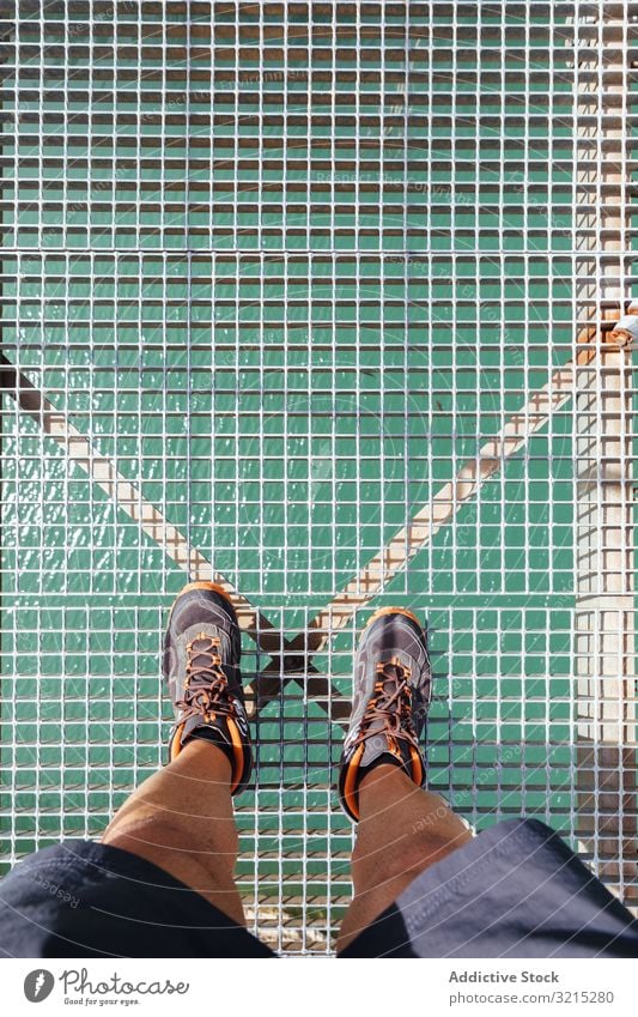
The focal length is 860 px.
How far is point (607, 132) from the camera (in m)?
1.134
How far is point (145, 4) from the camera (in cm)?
112.0
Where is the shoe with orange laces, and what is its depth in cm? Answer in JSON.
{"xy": [207, 676], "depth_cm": 113.4}
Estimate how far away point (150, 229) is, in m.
1.142
